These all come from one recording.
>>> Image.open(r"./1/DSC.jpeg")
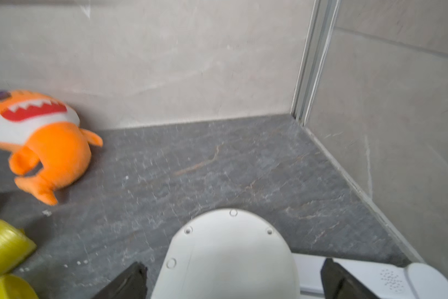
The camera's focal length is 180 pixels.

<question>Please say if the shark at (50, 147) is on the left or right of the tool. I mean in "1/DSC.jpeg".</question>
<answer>left</answer>
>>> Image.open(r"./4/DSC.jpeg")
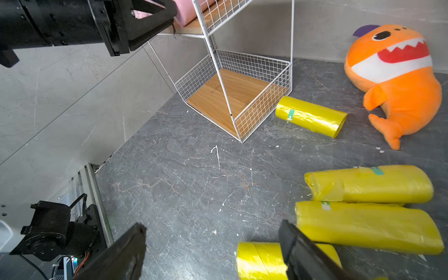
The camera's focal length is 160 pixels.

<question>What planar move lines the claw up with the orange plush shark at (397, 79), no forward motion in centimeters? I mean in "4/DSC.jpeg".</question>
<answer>right: 31.5; up: 5.4</answer>
